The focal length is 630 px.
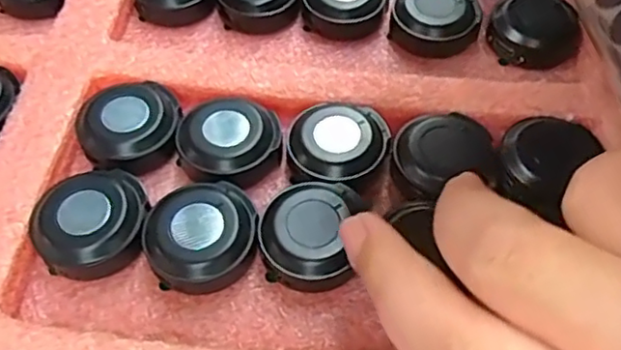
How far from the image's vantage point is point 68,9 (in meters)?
0.220

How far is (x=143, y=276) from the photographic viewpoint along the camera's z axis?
0.175 meters

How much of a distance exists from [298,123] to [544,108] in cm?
7.6

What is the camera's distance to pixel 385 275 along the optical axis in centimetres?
13.5

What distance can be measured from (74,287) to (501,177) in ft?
0.413

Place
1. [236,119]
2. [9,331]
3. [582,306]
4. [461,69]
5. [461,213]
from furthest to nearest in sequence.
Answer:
[461,69]
[236,119]
[9,331]
[461,213]
[582,306]

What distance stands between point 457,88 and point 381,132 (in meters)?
0.029

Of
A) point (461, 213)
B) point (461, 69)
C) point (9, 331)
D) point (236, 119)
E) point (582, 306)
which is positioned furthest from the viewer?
point (461, 69)

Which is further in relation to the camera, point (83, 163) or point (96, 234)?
point (83, 163)

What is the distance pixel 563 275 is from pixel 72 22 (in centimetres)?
17.9

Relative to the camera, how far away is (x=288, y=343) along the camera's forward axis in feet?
0.539

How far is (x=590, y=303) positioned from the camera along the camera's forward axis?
0.102m

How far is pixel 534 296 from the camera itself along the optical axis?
0.352 ft

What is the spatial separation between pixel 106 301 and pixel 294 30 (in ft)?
0.373

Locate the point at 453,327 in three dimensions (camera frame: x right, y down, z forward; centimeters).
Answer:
(2.6, 2.8, 11.3)

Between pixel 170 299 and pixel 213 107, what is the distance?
0.059 metres

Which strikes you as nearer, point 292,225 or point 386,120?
point 292,225

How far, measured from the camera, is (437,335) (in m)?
0.114

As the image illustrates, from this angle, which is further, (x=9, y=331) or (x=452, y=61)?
(x=452, y=61)

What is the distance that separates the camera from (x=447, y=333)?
0.371 ft

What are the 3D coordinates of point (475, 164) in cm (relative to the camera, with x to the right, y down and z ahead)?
(5.0, -0.3, 19.1)

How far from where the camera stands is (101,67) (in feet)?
0.672

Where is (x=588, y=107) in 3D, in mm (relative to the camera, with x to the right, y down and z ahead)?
(86, -21, 193)
